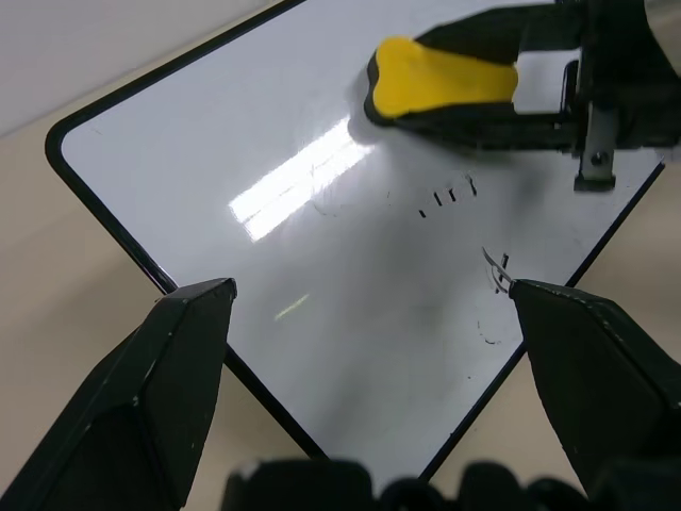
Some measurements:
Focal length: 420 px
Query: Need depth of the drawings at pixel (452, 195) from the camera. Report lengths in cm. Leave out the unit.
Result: 18.6
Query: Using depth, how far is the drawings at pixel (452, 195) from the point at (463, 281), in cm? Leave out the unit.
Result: 3.8
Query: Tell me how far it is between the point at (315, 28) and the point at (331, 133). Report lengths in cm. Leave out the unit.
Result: 4.8
